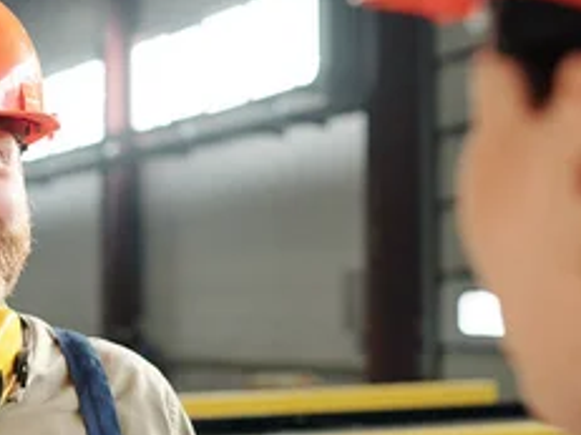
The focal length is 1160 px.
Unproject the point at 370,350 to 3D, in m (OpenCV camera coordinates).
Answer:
(0.46, 0.78, 6.90)

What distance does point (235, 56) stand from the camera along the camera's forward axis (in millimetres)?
8115

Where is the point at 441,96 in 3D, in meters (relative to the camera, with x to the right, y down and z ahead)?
(0.85, -0.69, 6.93)

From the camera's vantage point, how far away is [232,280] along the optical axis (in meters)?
8.59

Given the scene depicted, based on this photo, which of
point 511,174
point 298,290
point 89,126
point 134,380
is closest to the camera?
point 511,174

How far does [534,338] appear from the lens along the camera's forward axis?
710 millimetres

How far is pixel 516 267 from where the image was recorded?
707 millimetres

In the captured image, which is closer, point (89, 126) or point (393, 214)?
point (393, 214)

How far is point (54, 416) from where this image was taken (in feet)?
6.25

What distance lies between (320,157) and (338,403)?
169 inches

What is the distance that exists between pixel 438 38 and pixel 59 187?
198 inches

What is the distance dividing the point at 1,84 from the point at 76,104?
27.4ft

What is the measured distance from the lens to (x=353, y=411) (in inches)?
127

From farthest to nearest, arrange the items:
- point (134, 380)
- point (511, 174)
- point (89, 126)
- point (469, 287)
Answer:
point (89, 126)
point (469, 287)
point (134, 380)
point (511, 174)

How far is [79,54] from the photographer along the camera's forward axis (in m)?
10.5

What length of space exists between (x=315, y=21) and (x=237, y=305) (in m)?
2.36

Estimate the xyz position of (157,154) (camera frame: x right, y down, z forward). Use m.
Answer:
(-1.04, -0.49, 9.08)

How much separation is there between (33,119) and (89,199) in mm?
8453

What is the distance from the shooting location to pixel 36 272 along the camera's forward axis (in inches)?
450

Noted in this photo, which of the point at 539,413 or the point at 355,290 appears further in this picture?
the point at 355,290

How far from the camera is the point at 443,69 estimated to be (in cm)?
690

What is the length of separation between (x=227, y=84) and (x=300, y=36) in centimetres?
99

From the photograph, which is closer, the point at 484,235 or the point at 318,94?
the point at 484,235
